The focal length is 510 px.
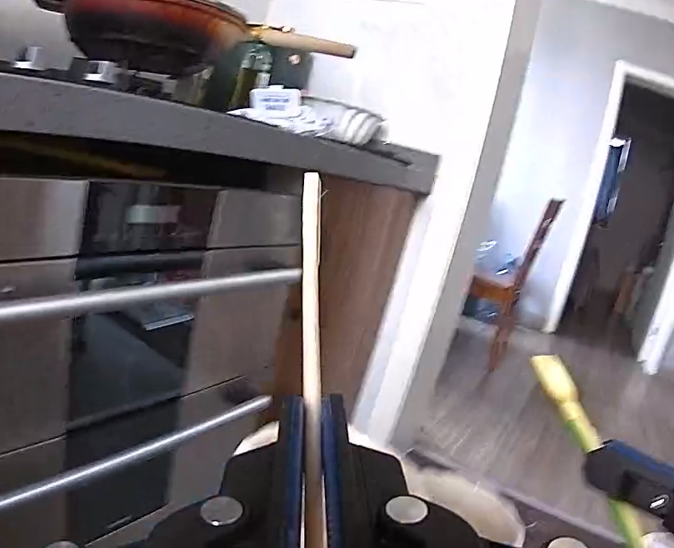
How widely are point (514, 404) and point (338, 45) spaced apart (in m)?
1.73

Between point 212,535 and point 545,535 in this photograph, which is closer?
point 212,535

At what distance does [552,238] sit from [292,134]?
10.693 feet

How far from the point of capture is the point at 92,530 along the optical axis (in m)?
0.58

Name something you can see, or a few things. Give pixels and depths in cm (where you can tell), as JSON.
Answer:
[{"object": "thin wooden chopstick", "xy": [311, 284]}, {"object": "doorway", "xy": [648, 242], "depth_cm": 429.6}]

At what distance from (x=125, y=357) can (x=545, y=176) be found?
3.46m

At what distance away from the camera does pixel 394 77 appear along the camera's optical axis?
115.2 centimetres

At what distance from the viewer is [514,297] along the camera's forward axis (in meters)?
2.29

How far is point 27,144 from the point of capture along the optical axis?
427mm

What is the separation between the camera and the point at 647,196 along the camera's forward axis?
13.935ft

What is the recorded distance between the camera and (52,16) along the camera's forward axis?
807 millimetres

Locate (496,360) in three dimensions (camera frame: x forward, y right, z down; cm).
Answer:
(242.6, 78.8, 42.0)

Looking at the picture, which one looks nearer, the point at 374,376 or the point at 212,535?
the point at 212,535

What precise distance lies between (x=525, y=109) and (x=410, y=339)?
2881 mm

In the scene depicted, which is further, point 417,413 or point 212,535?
point 417,413

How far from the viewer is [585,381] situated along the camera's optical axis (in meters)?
2.65

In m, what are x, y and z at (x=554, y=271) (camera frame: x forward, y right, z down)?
(3.486, 1.575, -0.022)

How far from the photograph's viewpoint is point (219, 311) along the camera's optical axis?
0.68m
